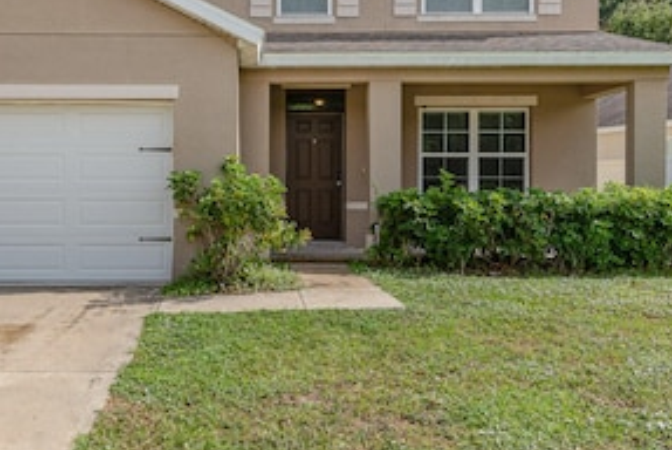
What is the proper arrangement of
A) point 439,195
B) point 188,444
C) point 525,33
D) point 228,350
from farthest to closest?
point 525,33
point 439,195
point 228,350
point 188,444

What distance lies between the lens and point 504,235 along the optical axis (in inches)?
363

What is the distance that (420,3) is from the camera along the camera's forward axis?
11.6m

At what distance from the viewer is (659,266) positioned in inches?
374

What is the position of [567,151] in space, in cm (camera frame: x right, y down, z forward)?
(389, -128, 1250)

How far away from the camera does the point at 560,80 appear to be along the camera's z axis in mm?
10500

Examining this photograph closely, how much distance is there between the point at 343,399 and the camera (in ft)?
14.7

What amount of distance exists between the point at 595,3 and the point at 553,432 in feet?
32.3

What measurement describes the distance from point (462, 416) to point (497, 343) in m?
1.71

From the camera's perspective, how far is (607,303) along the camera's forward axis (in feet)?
24.6

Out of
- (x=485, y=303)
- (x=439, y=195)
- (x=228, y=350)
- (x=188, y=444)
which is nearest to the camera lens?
(x=188, y=444)

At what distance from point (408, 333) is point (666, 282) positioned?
430 cm

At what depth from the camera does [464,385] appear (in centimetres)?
478

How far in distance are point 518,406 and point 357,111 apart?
7799 millimetres

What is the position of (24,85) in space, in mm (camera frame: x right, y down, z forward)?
(-3781, -1689, 8080)

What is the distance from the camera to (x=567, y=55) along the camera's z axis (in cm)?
1013

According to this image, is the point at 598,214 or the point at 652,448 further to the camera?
the point at 598,214

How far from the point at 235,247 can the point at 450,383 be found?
12.7 ft

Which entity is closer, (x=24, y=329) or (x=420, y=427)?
(x=420, y=427)

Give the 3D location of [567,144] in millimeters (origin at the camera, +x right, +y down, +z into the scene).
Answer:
(3892, -1399, 12487)

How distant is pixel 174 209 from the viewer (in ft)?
27.9

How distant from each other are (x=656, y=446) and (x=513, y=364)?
1412mm
